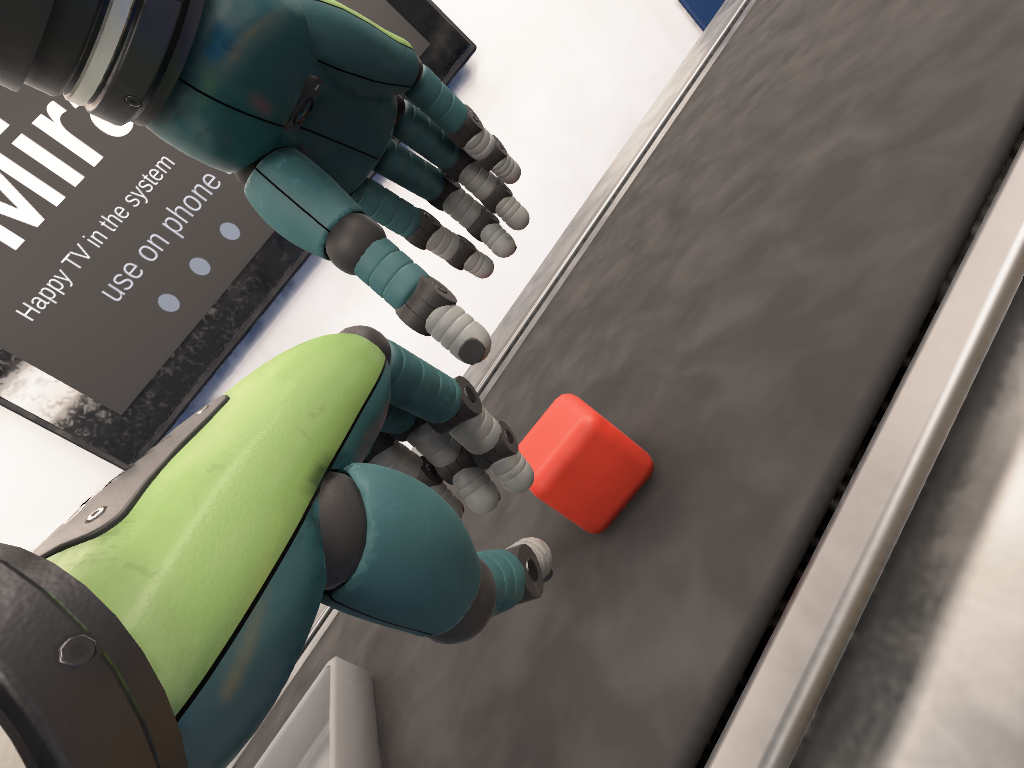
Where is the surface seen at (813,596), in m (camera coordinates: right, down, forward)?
(0.106, 0.075, 0.178)

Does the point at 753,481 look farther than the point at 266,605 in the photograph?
Yes

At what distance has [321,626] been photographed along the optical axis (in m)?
0.656

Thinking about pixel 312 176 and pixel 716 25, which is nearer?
pixel 312 176

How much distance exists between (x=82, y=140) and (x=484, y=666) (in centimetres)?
245.5

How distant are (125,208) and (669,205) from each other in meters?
2.192

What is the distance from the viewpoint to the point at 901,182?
11.20 inches

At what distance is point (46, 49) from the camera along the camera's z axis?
0.121 m

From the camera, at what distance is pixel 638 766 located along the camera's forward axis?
0.660 feet

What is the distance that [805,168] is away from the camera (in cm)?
37.4

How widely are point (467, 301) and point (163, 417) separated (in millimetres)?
1388

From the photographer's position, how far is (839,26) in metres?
0.480

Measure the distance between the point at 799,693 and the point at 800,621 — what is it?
0.023 metres

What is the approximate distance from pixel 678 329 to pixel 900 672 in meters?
0.253

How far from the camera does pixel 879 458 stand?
189 millimetres

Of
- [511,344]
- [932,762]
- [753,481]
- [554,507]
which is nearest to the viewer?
[932,762]

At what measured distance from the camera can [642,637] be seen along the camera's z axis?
237 mm

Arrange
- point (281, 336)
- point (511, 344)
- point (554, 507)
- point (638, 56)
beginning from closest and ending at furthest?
point (554, 507)
point (511, 344)
point (281, 336)
point (638, 56)

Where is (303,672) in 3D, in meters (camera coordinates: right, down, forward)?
(-0.235, 0.325, 0.569)

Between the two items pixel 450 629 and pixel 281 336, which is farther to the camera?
pixel 281 336

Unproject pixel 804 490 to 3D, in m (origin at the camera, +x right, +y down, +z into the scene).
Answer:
(0.125, 0.046, 0.217)

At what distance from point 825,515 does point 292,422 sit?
21.8 centimetres

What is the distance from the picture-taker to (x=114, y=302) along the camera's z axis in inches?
75.67
